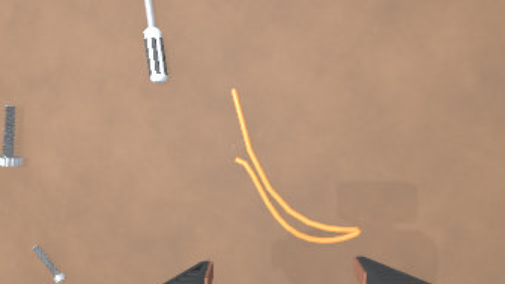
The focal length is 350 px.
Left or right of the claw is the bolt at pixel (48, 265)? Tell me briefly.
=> My answer: left.
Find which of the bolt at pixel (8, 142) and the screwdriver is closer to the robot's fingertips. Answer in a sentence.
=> It's the screwdriver that's closer.
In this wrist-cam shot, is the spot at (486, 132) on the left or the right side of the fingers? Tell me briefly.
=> Should be right.
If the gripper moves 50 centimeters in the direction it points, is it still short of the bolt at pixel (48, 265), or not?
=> No.
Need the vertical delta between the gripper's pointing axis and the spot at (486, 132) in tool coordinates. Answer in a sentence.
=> You need 4.2 centimeters up.
